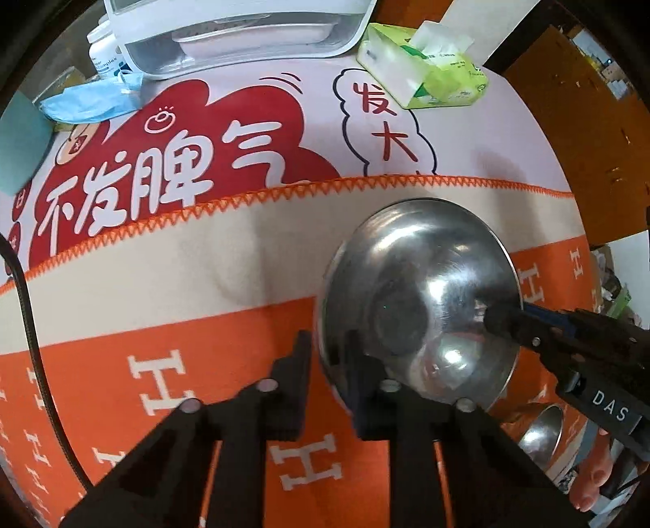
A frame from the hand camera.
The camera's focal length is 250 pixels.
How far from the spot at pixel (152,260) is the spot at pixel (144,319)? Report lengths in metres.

0.041 m.

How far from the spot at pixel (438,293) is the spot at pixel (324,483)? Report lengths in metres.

0.163 m.

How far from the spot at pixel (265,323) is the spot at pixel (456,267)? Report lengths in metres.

0.124 m.

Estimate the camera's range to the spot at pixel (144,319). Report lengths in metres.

0.137 m.

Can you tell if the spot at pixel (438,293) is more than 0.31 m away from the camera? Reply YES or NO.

NO.

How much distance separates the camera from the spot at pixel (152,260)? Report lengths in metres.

0.145 m.

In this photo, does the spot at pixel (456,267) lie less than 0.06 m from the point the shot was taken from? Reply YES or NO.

NO.

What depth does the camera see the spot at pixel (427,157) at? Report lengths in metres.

0.199 m.

